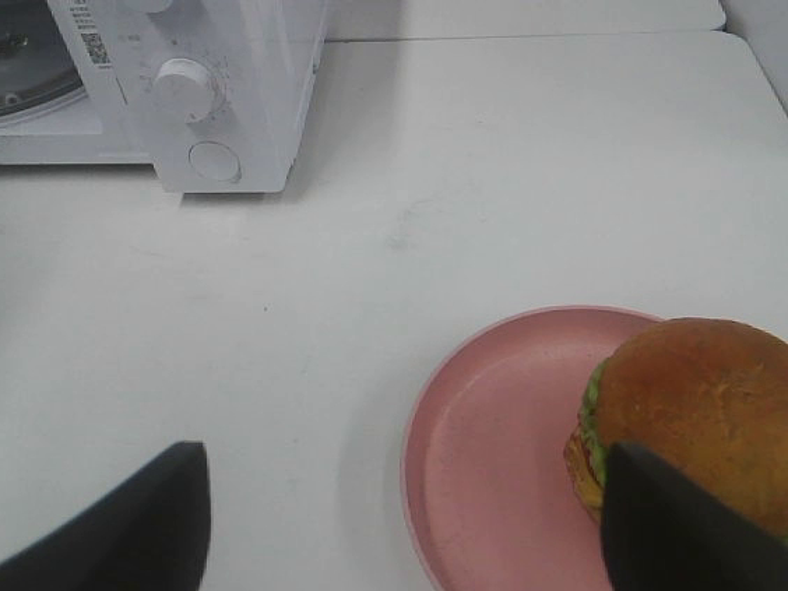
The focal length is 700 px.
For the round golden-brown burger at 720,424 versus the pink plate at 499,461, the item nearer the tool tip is the round golden-brown burger.
